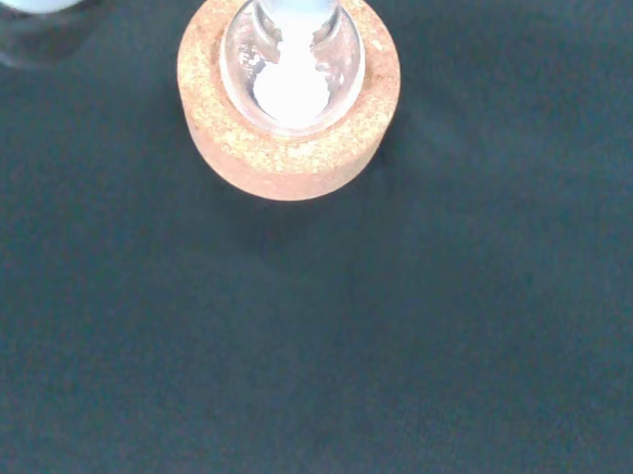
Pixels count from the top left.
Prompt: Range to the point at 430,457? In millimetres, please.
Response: 236 mm

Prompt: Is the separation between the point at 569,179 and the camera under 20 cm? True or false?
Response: false

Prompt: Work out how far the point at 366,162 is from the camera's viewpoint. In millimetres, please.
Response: 255 mm

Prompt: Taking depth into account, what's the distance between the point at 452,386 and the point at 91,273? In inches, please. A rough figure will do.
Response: 5 in

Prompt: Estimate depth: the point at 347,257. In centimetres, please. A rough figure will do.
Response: 25 cm

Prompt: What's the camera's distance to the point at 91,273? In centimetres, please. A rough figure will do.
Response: 24 cm

